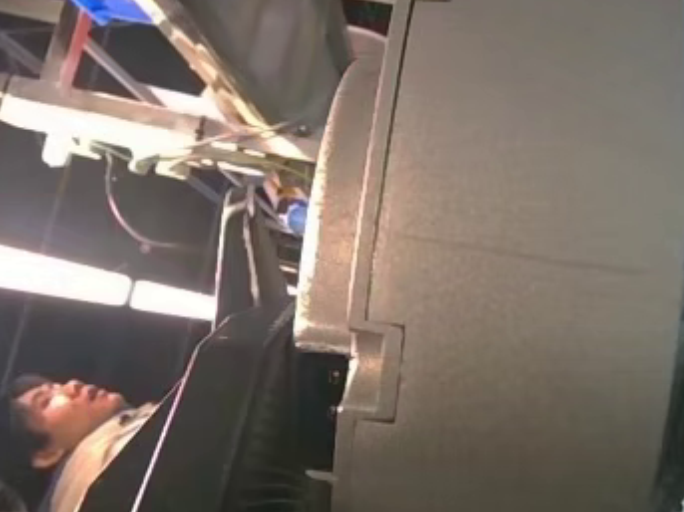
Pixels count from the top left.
Prompt: Please report the distance between the lens and the spot at pixel [559, 493]. Use centimeters. Number only.
Response: 7.1

Prompt: How far apart, point to point, are the spot at pixel [597, 62] and the spot at pixel [631, 417]? Use centimeters. Number only.
Response: 3.4

Prompt: How far off is the spot at pixel [531, 289] from whoever took this picture? Use centimeters. Number only.
Response: 6.9

Prompt: Estimate, in the real 3D scene, the distance from the spot at pixel [617, 423] to the spot at pixel [531, 289]. Use centimeters. Number only.
Response: 1.4

Prompt: i need the depth for the spot at pixel [587, 503]
Use centimeters. Number only.
Response: 7.1

Prompt: Could you estimate how far the spot at pixel [597, 62] is from the camera? Use centimeters. Number only.
Response: 7.6

